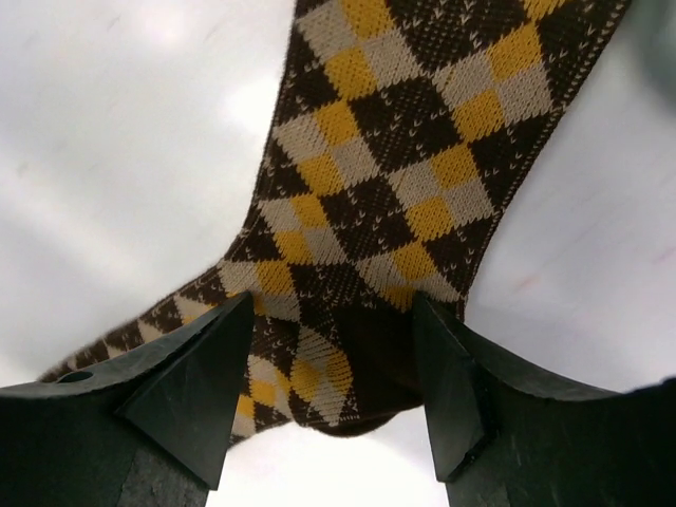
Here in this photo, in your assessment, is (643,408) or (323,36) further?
(323,36)

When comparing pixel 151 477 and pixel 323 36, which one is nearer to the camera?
pixel 151 477

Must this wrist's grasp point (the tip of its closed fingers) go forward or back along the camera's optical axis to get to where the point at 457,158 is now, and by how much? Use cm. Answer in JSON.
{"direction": "back", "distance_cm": 2.9}

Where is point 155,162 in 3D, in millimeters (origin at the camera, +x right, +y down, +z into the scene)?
(-71, -33, 153)

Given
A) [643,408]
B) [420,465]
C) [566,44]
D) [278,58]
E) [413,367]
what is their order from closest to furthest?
[643,408] < [566,44] < [278,58] < [413,367] < [420,465]

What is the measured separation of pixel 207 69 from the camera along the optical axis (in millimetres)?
134

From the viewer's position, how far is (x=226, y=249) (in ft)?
0.532

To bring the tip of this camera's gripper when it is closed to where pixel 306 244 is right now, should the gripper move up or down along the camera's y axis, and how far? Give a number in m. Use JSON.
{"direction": "up", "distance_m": 0.021}

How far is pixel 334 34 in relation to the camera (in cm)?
11.5

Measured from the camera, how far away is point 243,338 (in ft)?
0.442

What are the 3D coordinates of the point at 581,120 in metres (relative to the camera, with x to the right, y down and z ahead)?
(0.066, -0.037, 0.116)

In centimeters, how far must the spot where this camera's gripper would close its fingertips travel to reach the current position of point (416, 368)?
3.9

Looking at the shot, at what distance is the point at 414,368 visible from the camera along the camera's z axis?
0.499 ft

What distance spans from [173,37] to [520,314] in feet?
0.487

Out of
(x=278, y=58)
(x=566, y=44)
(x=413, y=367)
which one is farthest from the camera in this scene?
(x=413, y=367)

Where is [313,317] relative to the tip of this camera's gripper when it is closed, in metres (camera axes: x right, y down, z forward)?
(-0.007, 0.006, 0.004)

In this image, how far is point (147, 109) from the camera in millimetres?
145

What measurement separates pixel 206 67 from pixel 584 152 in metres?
0.119

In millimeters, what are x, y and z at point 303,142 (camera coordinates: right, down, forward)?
(-13, -34, 128)

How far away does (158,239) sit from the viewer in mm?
168

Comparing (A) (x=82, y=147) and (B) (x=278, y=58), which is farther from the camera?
(A) (x=82, y=147)

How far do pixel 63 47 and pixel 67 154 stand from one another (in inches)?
1.55

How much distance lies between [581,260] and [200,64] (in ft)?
0.455

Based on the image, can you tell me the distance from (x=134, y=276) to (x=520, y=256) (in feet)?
0.509

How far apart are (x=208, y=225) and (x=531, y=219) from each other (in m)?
0.115

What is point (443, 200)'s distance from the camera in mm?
126

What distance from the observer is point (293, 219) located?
139 millimetres
